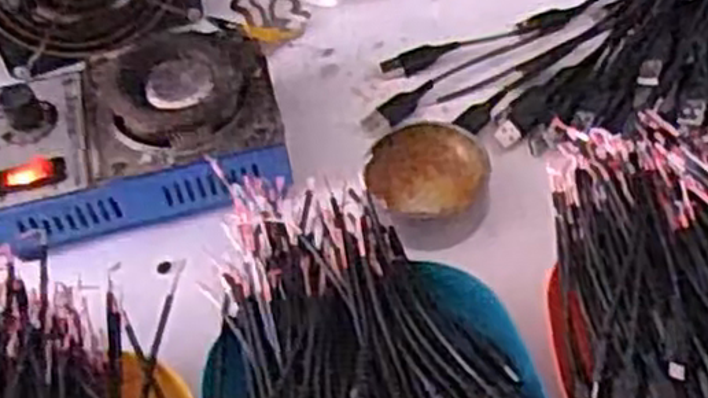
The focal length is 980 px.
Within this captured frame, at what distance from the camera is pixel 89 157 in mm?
498

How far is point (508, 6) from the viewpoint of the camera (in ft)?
1.993

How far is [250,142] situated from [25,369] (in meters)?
0.153

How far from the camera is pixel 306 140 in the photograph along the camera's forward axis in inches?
21.35

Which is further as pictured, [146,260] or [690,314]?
[146,260]

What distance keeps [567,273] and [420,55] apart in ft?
0.625

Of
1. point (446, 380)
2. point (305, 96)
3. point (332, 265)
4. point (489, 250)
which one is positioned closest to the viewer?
point (446, 380)

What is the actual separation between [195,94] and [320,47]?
0.388 feet

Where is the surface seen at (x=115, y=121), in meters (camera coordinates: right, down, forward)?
(-0.117, -0.039, 0.498)

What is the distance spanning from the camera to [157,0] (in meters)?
0.601

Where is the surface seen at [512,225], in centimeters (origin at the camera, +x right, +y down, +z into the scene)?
(8.2, 1.4, 50.2)

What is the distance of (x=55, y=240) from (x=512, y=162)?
9.08 inches

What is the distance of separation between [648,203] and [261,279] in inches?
6.89

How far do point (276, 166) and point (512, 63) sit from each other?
6.16 inches

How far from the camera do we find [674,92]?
0.511 m

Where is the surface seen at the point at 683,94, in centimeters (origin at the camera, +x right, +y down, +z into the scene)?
(17.4, -5.6, 50.7)

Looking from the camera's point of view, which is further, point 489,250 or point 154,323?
point 489,250

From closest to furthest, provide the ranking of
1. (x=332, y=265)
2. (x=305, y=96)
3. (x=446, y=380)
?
1. (x=446, y=380)
2. (x=332, y=265)
3. (x=305, y=96)

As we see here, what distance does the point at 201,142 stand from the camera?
492 mm

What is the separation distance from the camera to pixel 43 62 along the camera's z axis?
590 mm

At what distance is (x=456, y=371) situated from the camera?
0.395 m

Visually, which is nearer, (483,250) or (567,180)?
(567,180)

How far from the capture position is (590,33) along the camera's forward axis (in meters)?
0.558
